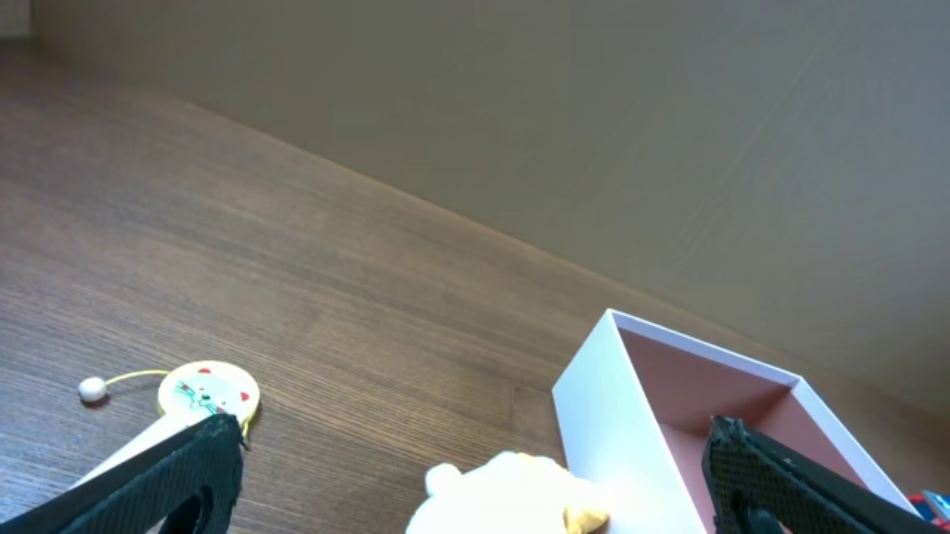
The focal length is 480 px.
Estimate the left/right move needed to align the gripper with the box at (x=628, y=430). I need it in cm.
9 centimetres to the right
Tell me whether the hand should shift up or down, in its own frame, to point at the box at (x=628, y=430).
down
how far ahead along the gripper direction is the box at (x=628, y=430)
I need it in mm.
142 millimetres
